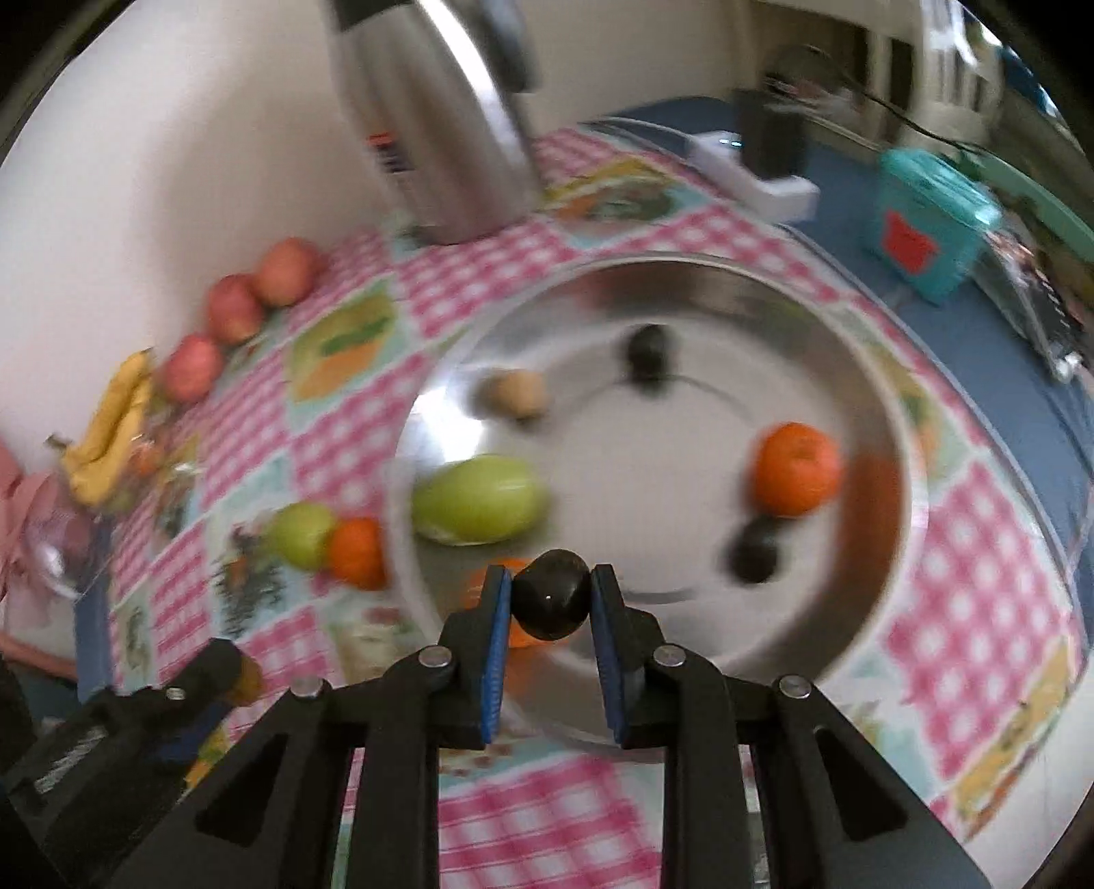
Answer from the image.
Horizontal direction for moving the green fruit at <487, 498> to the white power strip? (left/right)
Right
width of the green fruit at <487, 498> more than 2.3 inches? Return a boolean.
False
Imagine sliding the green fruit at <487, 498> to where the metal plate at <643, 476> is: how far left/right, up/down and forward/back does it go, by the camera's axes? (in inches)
Right 2.7 inches / up 0.3 inches / forward 0.8 inches
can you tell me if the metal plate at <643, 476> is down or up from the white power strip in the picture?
Down
